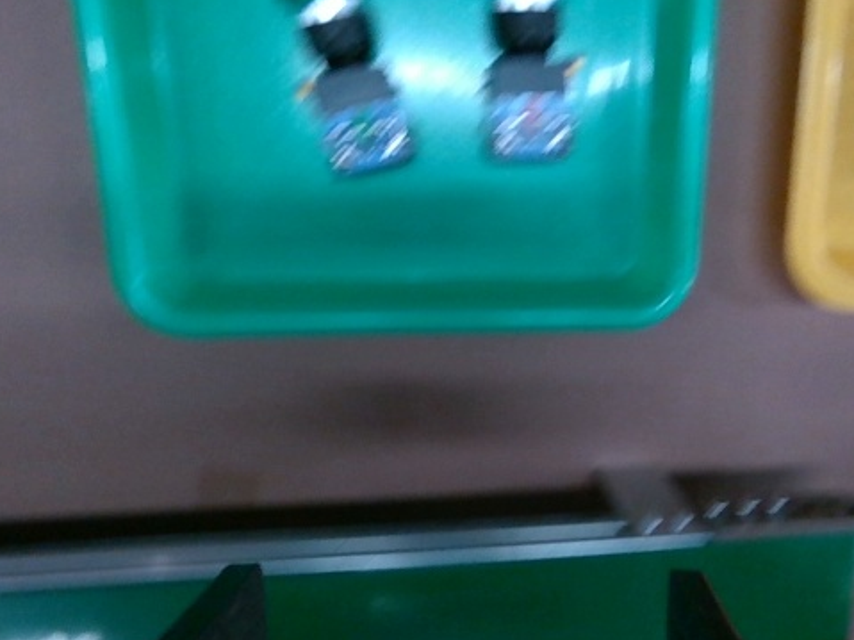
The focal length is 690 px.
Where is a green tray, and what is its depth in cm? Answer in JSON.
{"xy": [238, 236], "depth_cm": 31.0}
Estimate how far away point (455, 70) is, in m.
0.303
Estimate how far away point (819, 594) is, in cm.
32.0
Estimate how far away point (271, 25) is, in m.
0.289
